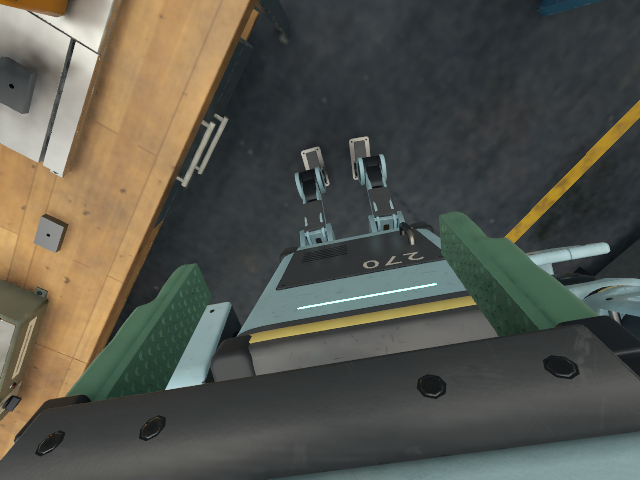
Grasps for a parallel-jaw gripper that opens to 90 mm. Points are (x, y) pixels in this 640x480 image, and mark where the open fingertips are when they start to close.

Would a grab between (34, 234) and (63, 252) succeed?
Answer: Yes

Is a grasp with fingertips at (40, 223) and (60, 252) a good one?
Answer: No

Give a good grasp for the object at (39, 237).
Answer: [[35, 226], [67, 242]]

